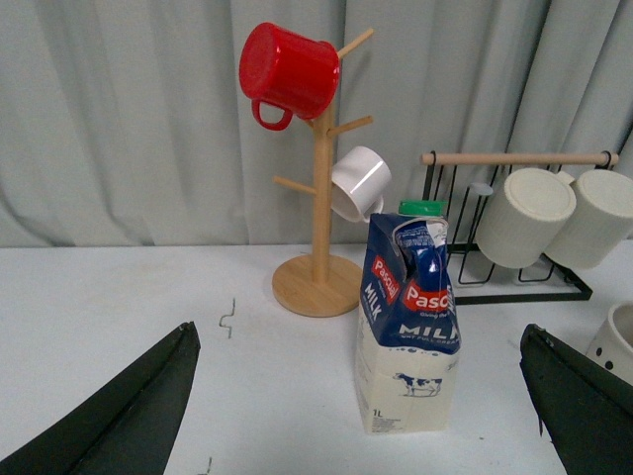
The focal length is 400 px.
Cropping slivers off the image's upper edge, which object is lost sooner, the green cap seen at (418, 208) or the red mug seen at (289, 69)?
The red mug.
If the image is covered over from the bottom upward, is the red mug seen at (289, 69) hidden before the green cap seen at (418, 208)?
No.
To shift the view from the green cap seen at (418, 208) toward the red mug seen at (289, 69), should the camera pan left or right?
Left.
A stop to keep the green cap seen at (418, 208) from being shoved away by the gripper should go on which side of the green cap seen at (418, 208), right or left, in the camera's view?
Right.
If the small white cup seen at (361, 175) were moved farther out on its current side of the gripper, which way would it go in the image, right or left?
Right.
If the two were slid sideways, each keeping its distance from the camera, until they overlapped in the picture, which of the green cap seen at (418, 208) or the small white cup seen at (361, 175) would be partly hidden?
The small white cup.
